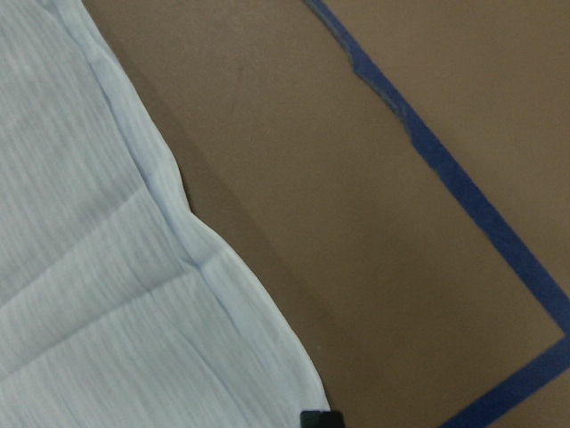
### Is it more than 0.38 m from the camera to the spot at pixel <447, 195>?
No.

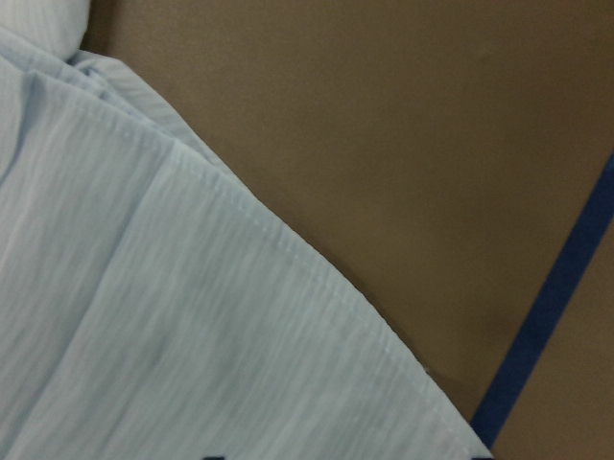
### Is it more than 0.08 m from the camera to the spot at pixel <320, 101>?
Yes.

